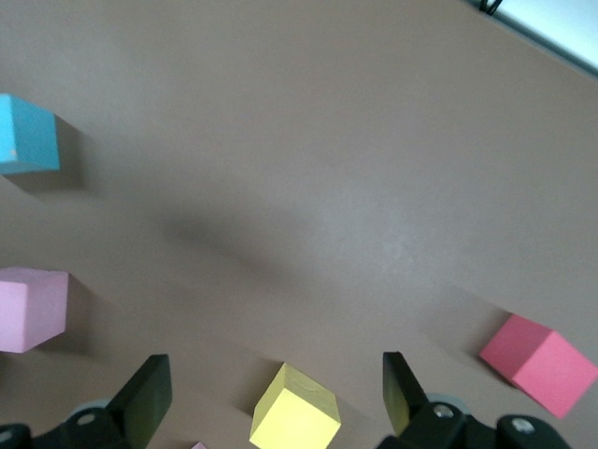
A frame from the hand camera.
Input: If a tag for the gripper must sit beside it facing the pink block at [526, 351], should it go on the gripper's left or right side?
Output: Right.
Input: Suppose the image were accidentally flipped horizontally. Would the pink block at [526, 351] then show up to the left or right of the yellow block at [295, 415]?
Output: Left.
